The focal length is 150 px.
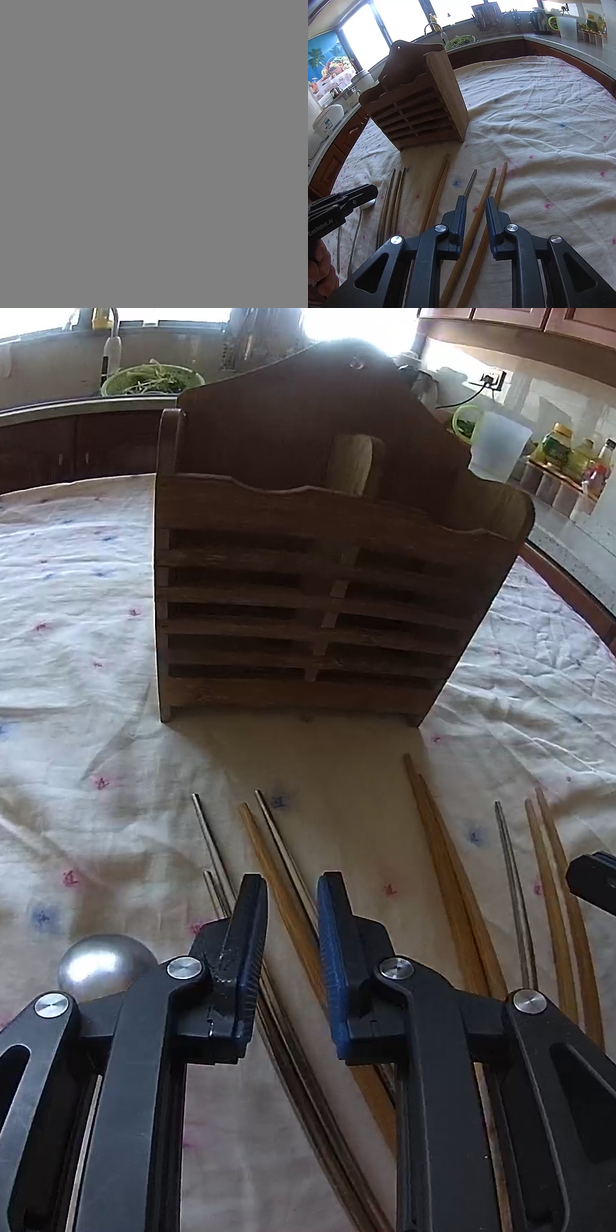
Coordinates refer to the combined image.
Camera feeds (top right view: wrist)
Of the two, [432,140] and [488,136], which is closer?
[488,136]

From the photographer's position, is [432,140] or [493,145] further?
[432,140]

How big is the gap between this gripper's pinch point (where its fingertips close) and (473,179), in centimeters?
4.8

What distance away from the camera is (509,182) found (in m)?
0.152

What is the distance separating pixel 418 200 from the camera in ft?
0.587

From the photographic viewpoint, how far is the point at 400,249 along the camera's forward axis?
0.059m

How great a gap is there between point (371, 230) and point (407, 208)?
8.2 centimetres

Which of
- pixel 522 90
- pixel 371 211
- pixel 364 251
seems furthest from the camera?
pixel 522 90

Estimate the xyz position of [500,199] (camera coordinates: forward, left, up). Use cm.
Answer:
(14.3, -4.0, -4.7)

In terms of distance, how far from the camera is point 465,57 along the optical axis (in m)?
0.980

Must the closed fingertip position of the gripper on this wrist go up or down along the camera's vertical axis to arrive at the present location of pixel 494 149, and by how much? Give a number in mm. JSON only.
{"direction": "up", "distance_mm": 51}

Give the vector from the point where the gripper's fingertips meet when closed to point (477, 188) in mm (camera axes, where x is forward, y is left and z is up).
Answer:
(36, -5, 5)

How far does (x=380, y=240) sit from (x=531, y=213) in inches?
7.73

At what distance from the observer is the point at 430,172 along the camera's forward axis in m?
0.203

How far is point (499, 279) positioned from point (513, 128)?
19.1cm

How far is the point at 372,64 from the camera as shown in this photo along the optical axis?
158.7 cm

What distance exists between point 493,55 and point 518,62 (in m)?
0.748

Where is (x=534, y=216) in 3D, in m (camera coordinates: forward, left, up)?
(0.118, -0.069, -0.059)

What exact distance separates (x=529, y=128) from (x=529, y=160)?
6.0cm

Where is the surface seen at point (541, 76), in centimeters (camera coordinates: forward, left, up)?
(28.9, -19.3, 19.9)

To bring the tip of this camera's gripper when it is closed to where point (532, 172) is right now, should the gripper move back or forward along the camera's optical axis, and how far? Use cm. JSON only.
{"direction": "forward", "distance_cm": 2.1}

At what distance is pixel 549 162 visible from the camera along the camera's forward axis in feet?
0.479

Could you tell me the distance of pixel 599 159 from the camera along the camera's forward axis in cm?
11.6

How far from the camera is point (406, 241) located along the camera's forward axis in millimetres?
70

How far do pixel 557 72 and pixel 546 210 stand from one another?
14.36 inches

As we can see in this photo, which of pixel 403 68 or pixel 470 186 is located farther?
pixel 403 68

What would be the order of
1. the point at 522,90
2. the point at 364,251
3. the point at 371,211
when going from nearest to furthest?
the point at 364,251
the point at 371,211
the point at 522,90
